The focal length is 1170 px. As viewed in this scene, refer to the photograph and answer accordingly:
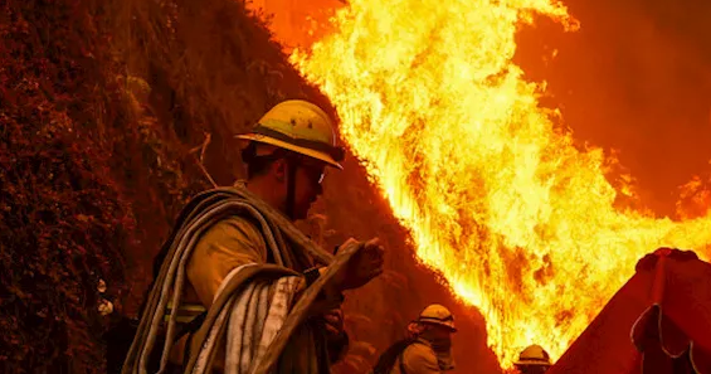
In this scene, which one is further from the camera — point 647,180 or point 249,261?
point 647,180

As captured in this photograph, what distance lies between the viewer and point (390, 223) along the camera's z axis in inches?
854

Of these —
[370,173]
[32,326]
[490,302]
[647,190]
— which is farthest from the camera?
[647,190]

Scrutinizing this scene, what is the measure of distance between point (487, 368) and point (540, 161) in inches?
372

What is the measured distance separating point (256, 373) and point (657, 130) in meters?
54.5

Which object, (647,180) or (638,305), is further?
(647,180)

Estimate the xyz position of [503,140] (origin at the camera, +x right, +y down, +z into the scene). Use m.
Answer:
(3.64, -1.14, 28.91)

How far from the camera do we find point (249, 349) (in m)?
4.05

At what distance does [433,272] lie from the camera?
22945 millimetres

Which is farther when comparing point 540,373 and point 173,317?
point 540,373

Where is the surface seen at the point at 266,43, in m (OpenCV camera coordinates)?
(-1.53, -2.45, 20.01)

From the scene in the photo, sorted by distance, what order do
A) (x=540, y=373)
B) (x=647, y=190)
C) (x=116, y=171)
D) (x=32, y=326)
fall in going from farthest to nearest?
(x=647, y=190) → (x=540, y=373) → (x=116, y=171) → (x=32, y=326)

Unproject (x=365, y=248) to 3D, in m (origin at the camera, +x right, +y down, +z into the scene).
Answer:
(0.03, 0.21, 3.98)

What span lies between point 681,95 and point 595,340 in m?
51.5

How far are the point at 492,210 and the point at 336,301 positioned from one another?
23558 millimetres

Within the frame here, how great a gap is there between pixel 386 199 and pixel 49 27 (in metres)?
13.3

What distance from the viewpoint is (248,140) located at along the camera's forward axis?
15.3ft

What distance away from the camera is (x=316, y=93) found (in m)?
21.4

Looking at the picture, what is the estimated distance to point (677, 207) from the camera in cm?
5291

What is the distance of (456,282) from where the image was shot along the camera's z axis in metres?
25.4

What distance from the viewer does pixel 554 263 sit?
1211 inches

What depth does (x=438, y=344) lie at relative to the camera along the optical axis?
39.8ft

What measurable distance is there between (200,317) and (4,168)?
4.36 metres
